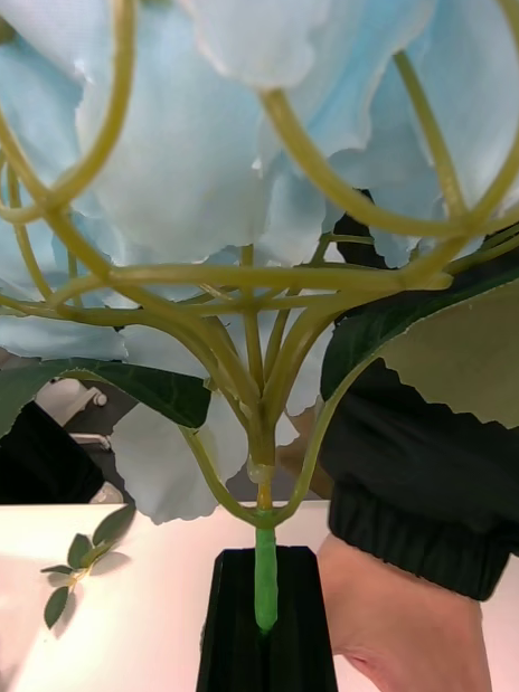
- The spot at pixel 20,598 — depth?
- 53.7 centimetres
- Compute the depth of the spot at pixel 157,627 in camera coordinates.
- 43.3 centimetres
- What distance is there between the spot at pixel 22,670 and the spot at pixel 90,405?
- 184.1 centimetres
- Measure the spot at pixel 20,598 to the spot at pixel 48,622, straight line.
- 9.1 centimetres
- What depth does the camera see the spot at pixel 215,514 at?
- 50.4 centimetres
